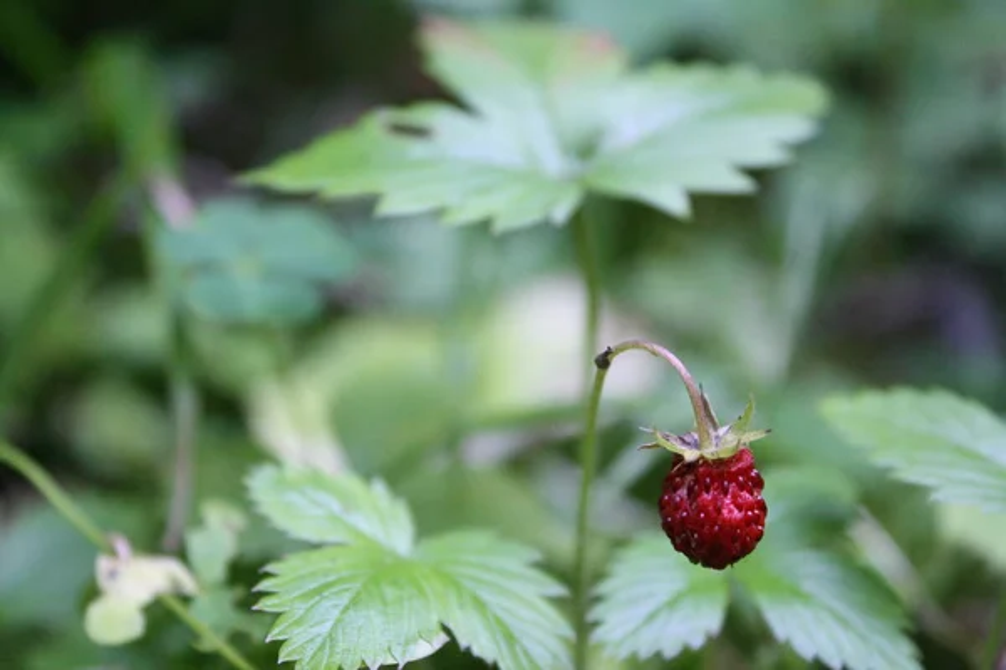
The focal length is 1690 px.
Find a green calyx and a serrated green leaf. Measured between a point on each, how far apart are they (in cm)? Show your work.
Green calyx: pixel (715, 436), depth ≈ 16.0 cm
Serrated green leaf: pixel (555, 131), depth ≈ 21.3 cm
Gap in the image plane ≈ 3.8 cm
Depth gap = 21.3 − 16.0 = 5.3 cm
Total distance = √(gap in the image plane² + depth gap²) = √(3.8² + 5.3²) = 6.5 cm
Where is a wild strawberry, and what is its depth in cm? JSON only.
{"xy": [706, 476], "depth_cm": 15.9}
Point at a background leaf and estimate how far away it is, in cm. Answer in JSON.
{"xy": [257, 262], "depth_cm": 24.2}
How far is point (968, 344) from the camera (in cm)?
31.4
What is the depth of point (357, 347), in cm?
29.2
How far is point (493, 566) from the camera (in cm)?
17.2
